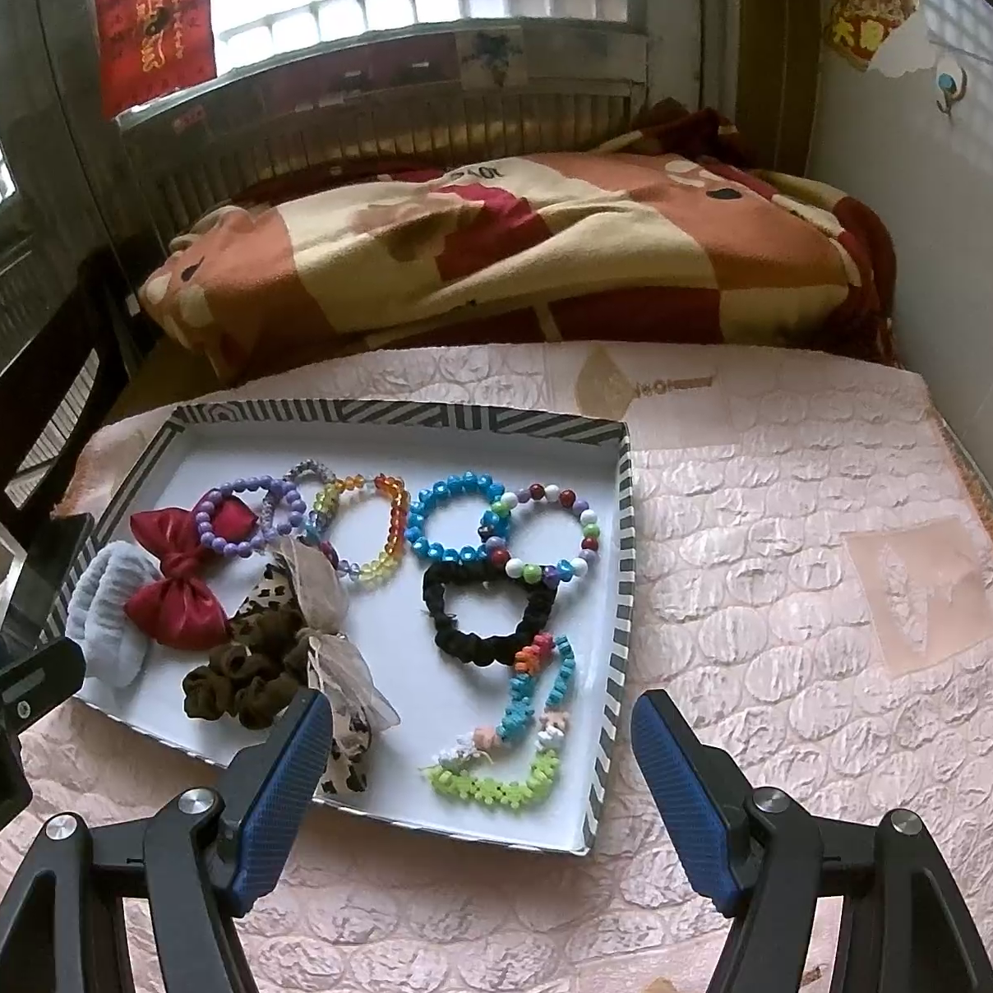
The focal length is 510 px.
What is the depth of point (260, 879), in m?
0.067
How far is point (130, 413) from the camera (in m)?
0.411
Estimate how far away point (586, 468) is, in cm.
29.1
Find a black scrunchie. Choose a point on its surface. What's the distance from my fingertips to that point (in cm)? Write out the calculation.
Where the fingertips would meet: at (479, 704), depth ≈ 12.9 cm
Black scrunchie: at (476, 649), depth ≈ 22.5 cm
Forward = object depth - fingertip depth = 22.5 - 12.9 = 9.6 cm
Right of the fingertips ≈ 0.0 cm
Down from the fingertips ≈ 0.2 cm
Straight-line distance = sqrt(forward^2 + right^2 + down^2) = sqrt(9.6^2 + 0.0^2 + 0.2^2) = 9.6 cm
